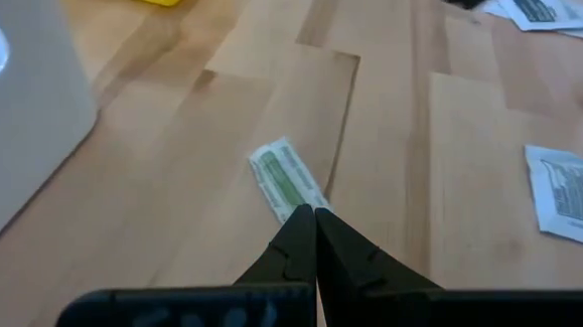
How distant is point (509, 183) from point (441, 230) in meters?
0.05

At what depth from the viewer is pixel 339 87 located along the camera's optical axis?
18.7 centimetres

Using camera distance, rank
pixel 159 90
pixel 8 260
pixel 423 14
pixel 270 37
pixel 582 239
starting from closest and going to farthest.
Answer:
1. pixel 8 260
2. pixel 582 239
3. pixel 159 90
4. pixel 270 37
5. pixel 423 14

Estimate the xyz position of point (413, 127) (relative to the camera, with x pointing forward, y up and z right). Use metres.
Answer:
(0.172, 0.019, 0.064)

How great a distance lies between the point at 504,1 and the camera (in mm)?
264

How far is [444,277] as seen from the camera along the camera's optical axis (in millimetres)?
124

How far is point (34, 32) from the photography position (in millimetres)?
110

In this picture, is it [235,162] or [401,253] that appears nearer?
[401,253]

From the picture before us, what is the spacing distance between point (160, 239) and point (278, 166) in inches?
2.29

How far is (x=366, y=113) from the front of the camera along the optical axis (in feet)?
0.58

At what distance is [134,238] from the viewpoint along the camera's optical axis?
125 mm

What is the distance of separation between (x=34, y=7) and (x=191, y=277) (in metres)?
0.11

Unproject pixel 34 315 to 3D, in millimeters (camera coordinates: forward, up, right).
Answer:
(106, -51, -85)

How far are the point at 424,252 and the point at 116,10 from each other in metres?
0.24

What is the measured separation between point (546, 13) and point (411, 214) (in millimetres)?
234

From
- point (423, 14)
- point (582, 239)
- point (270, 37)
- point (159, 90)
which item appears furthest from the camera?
point (423, 14)

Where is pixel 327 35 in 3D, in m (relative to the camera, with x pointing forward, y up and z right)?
(0.218, 0.086, 0.024)

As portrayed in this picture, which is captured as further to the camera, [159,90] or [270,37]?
[270,37]

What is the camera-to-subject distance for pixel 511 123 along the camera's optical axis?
0.18m

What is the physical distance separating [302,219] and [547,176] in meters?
0.14

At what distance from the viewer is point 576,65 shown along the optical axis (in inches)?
8.51

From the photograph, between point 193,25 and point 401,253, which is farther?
point 193,25

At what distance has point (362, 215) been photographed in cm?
13.8
